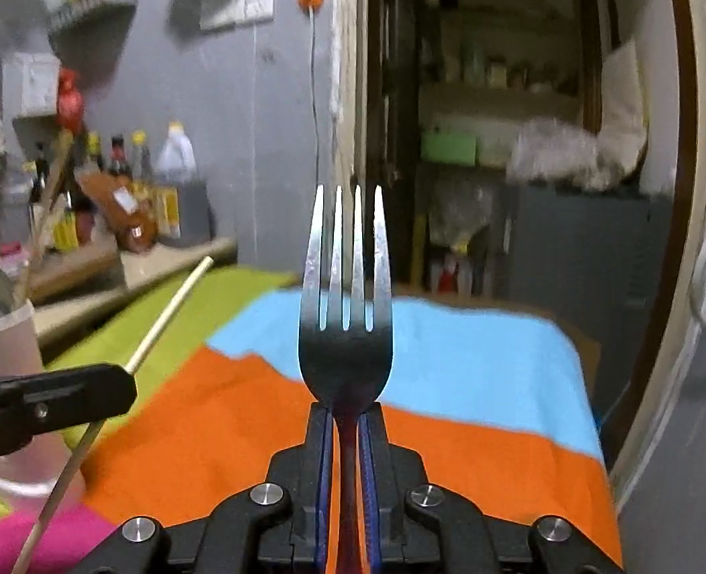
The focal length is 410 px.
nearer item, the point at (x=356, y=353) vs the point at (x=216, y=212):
the point at (x=356, y=353)
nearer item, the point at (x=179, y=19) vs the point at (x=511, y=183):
the point at (x=179, y=19)
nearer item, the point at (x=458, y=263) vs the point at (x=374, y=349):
the point at (x=374, y=349)
